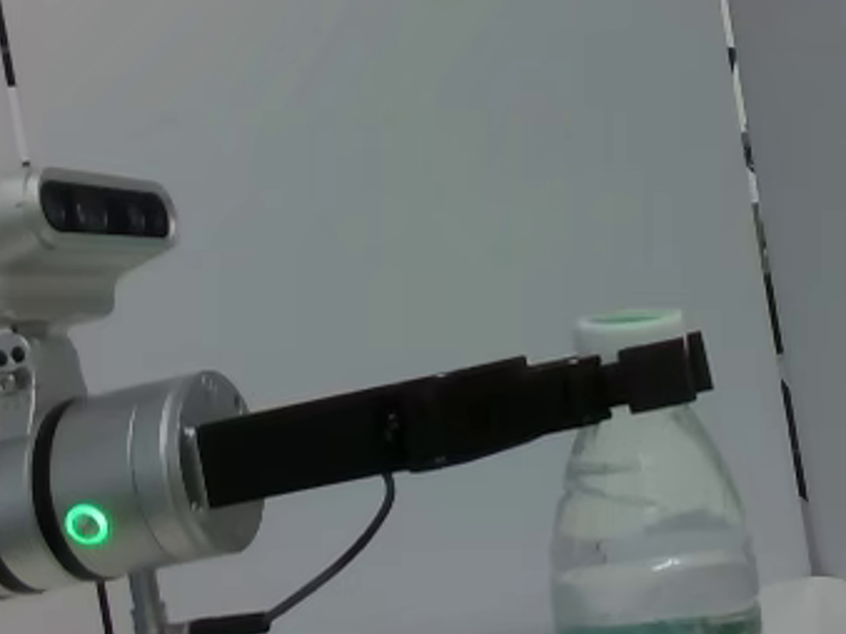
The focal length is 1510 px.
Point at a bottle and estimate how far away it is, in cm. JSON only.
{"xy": [657, 580], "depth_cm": 41.8}
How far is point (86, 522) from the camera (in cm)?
44.7
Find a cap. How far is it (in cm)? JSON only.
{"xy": [607, 335], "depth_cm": 43.7}
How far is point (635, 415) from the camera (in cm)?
43.0
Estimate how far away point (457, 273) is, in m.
0.853
